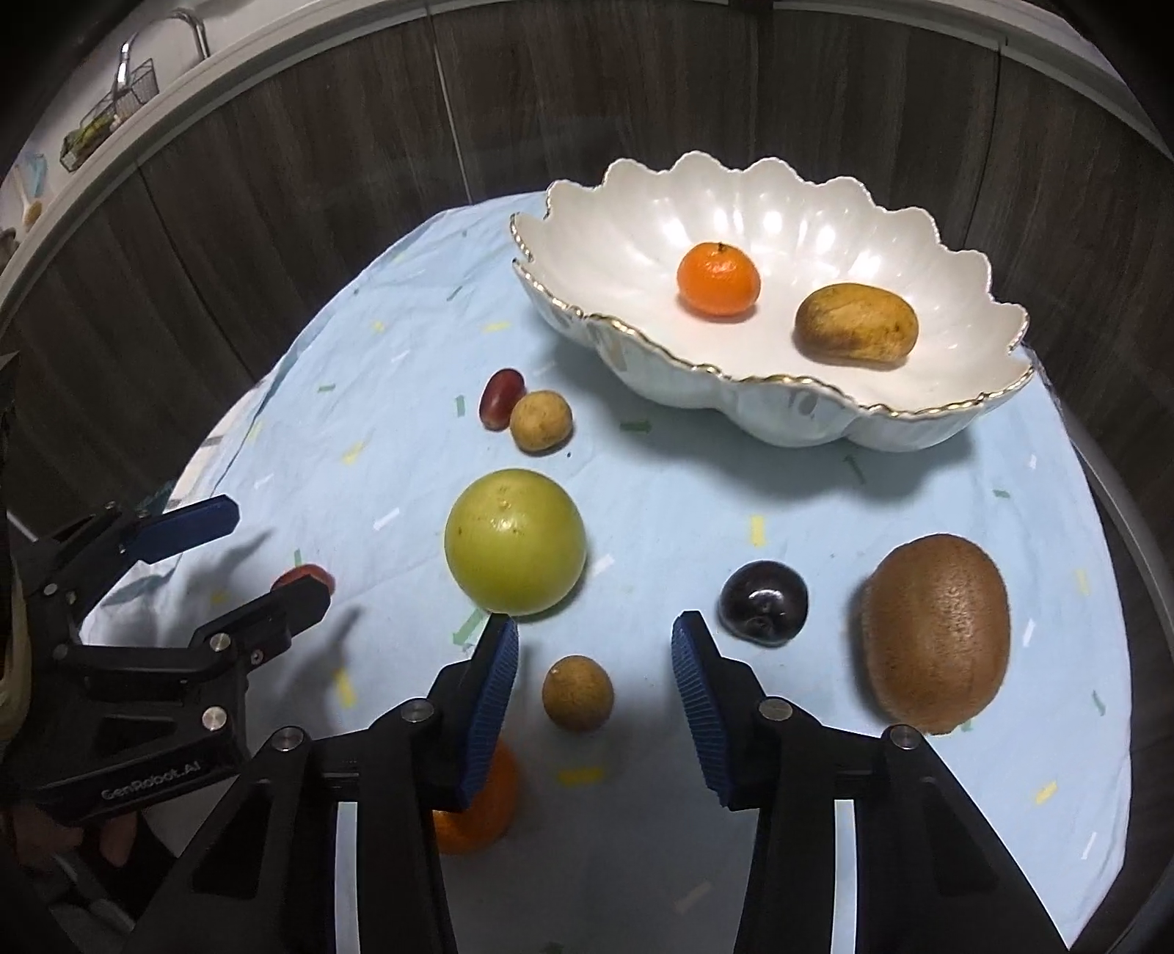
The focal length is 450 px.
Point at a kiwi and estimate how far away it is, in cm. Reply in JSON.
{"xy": [935, 617], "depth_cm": 9.6}
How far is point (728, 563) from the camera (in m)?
0.16
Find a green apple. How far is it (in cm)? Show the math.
Position in the image: (515, 538)
Edge pixels: (482, 477), (548, 608)
Span in the image = sqrt((548 - 482)**2 + (608 - 477)**2) = 147 px
Actual span ~ 4.6 cm
Depth = focal length * actual span / span in the image = 450 * 4.6 / 147 = 14.1 cm
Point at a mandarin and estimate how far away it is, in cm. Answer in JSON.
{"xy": [719, 282], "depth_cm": 21.0}
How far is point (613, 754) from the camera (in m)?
0.12
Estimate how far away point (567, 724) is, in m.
0.12
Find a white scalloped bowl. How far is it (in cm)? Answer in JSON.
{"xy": [605, 249], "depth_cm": 25.4}
